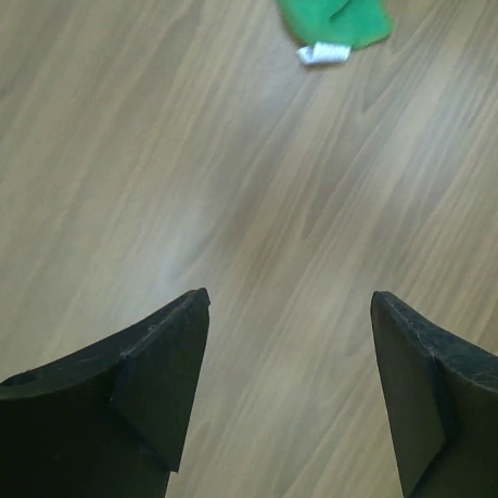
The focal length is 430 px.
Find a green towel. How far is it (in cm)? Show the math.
Pixel: (347, 15)
Edges: (283, 17), (387, 17)
Apparent span = 387 - 283 = 104 px
Real span: about 7.2 cm
Distance = focal length * real span / apparent span = 430 * 7.2 / 104 = 29.8 cm
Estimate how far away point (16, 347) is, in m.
0.28
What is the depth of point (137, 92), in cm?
27.4
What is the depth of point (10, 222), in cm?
27.2
